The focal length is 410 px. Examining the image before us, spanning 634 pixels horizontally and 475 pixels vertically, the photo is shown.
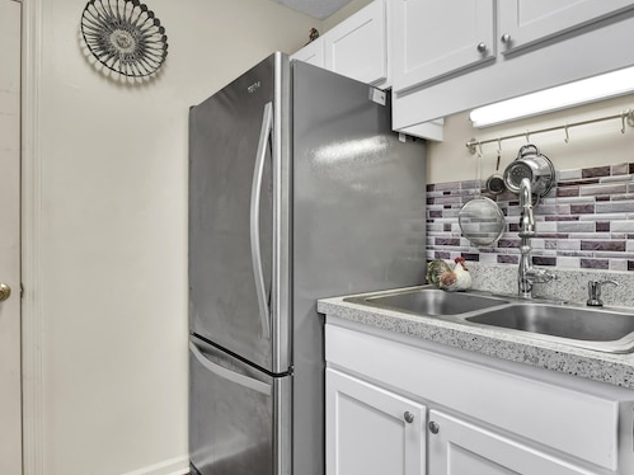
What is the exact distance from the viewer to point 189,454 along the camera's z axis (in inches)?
81.5

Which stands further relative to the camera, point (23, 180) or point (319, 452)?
point (23, 180)

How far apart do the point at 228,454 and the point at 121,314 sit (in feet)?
2.59

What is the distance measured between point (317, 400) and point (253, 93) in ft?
3.71

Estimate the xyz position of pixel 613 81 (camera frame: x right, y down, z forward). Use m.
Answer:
(0.95, -0.50, 1.23)

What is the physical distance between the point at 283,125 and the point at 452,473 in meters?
1.15

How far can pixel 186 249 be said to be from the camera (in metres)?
2.10

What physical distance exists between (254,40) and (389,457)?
216cm

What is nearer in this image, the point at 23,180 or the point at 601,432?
the point at 601,432

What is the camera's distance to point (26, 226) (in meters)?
1.74

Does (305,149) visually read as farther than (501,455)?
Yes

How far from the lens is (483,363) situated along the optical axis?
0.97 m

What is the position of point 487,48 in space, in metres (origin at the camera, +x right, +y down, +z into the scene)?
(0.53, -0.58, 1.22)

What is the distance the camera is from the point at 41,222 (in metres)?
1.77

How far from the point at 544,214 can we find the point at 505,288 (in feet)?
1.08

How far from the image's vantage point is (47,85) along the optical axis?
1.79 metres

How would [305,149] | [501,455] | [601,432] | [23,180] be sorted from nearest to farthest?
1. [601,432]
2. [501,455]
3. [305,149]
4. [23,180]

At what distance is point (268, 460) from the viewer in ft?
4.63

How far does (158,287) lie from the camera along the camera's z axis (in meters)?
2.03

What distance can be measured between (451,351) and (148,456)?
5.44 feet

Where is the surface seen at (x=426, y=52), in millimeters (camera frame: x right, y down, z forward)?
(392, -658, 1427)

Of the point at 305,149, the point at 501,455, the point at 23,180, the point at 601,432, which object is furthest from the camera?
the point at 23,180

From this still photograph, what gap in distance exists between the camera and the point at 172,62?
2060 mm
